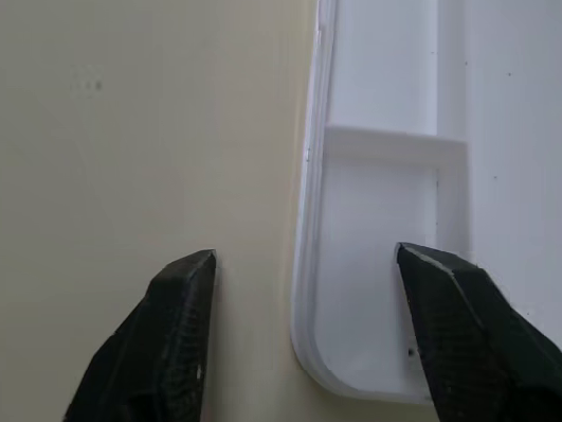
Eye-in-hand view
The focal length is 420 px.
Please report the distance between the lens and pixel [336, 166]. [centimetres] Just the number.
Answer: 11.4
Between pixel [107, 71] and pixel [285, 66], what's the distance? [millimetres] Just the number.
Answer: 52
